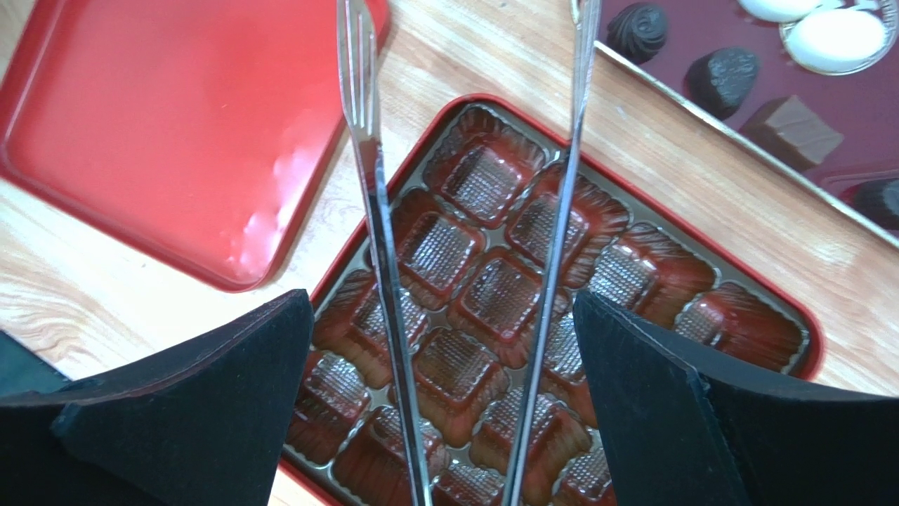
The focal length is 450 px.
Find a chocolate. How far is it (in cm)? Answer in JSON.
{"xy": [721, 78], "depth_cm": 21.7}
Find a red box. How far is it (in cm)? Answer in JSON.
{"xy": [643, 276], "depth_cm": 20.0}
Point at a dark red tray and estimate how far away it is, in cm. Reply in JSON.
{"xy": [684, 30], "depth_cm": 23.2}
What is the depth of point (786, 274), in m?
0.231
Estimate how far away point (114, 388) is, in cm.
7.4
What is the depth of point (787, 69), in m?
0.228
